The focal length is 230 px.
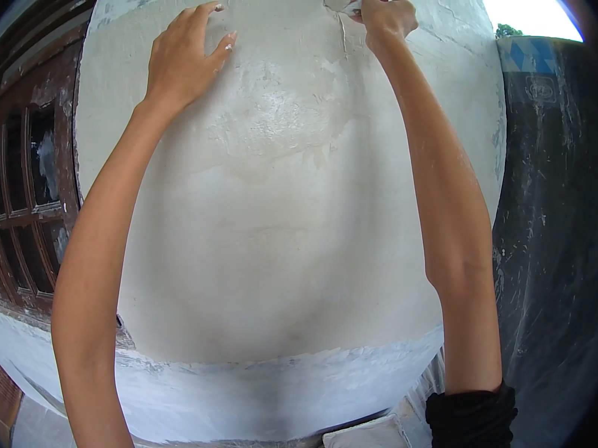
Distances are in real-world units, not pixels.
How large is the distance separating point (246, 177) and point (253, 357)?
0.355 m

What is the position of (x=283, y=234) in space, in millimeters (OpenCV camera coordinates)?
(-22, 15, 328)

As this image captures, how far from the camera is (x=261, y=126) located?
10.67 inches

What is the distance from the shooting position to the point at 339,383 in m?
0.521

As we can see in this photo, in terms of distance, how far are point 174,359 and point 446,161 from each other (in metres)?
0.556

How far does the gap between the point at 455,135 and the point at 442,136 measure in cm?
1.5

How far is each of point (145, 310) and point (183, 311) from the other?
0.076 m

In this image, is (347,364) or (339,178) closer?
(339,178)

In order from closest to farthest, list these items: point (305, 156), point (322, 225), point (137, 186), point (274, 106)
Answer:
point (137, 186) → point (274, 106) → point (305, 156) → point (322, 225)

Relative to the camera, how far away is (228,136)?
0.265 meters

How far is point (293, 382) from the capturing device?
0.471 metres

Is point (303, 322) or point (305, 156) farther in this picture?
point (303, 322)

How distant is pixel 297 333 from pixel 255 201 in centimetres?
26.9

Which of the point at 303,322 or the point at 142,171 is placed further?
the point at 303,322

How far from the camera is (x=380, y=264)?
39.2 centimetres

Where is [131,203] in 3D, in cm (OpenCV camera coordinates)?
(-14.3, -1.9, 15.8)

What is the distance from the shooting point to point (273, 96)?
260 millimetres

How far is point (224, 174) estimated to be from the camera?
28.0 cm

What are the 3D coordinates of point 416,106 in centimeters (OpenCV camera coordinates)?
(11.0, -10.8, 17.2)

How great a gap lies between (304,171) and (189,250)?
19.6cm

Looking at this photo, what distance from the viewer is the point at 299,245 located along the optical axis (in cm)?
34.1

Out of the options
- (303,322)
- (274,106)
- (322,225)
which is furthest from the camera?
(303,322)

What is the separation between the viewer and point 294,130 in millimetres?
282
